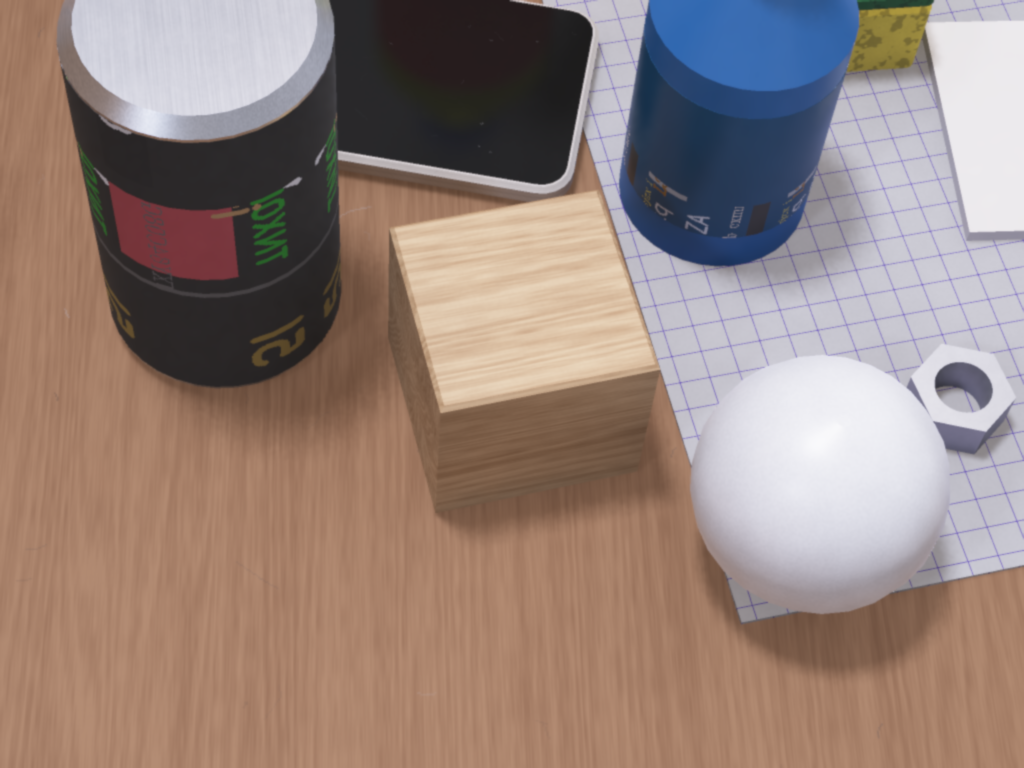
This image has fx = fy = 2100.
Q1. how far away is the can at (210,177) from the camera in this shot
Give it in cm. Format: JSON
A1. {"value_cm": 49.9}

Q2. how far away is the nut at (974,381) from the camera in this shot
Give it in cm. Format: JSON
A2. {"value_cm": 59.4}

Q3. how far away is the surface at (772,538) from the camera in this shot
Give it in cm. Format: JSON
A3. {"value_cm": 51.7}

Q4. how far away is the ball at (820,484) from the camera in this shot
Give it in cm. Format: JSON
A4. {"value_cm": 51.1}

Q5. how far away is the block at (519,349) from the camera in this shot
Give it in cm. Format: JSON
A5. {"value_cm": 53.3}

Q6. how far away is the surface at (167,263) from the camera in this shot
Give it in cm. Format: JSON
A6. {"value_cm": 53.2}

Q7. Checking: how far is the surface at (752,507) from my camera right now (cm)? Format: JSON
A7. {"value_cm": 51.8}

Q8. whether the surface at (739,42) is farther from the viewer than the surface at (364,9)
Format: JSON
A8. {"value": false}

